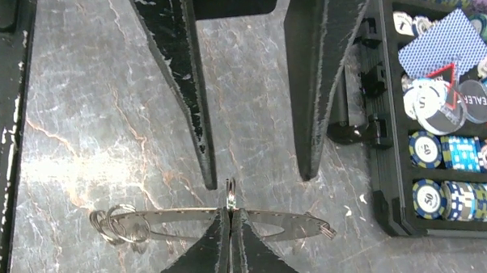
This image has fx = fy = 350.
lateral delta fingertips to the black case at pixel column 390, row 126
right: 15.9 cm
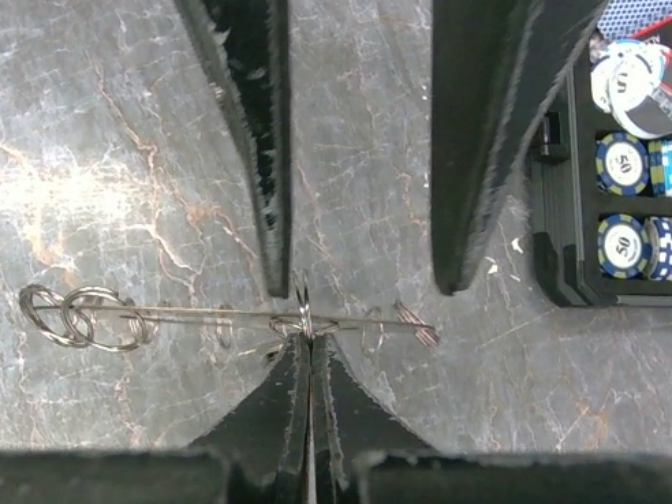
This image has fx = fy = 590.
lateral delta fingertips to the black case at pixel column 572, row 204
right: 15.5 cm
